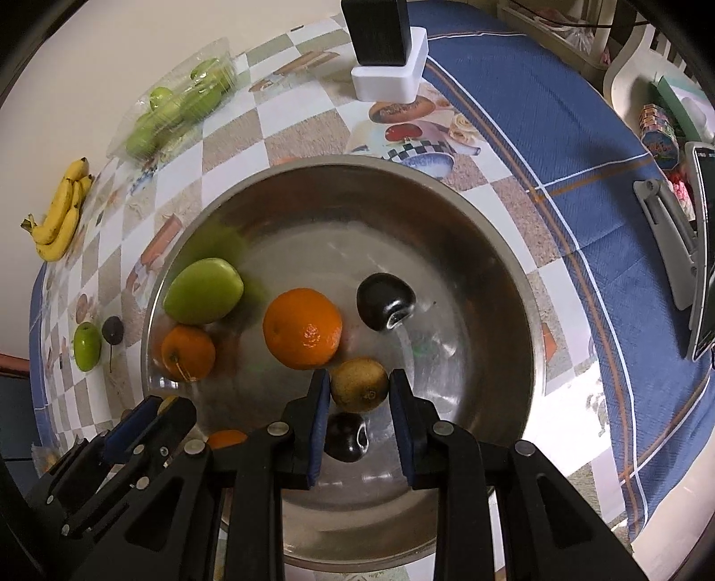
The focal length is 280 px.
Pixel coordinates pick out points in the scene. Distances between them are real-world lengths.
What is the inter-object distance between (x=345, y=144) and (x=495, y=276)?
0.137 metres

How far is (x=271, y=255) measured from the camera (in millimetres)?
165

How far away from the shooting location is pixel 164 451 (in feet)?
0.302

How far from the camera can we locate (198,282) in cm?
13.9

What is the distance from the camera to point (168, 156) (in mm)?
222

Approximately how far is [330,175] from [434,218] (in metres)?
0.061

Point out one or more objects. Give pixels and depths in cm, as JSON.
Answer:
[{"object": "larger orange", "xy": [303, 329], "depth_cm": 11.9}, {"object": "dark plum", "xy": [346, 436], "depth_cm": 12.0}, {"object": "brownish-yellow fruit", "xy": [358, 380], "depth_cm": 11.6}]

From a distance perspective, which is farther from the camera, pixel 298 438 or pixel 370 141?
pixel 370 141

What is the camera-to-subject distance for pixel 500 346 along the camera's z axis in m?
0.118

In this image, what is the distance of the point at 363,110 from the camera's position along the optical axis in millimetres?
176

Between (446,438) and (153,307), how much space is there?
183 mm

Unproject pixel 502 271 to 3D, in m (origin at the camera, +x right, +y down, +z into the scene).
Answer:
(0.065, -0.016, 0.109)

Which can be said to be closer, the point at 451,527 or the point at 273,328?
the point at 451,527

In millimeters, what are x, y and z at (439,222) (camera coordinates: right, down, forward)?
(41, -42, 128)

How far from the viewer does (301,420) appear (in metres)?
0.081

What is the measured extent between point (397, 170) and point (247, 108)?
0.661ft

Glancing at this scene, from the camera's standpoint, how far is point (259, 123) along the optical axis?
0.643 ft

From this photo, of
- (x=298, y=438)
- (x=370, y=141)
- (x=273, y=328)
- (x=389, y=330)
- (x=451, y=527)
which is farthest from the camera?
(x=370, y=141)
